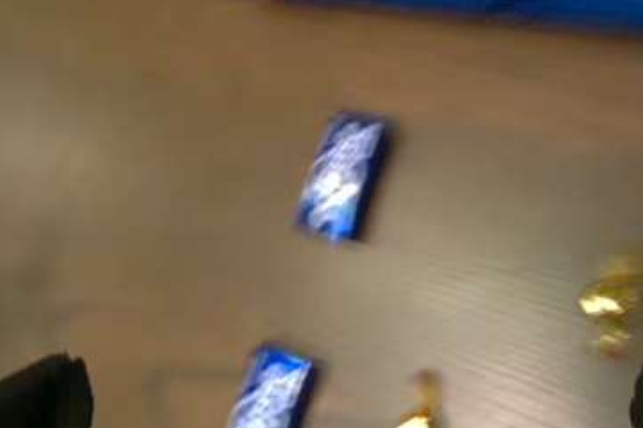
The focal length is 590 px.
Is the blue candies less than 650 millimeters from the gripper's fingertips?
yes
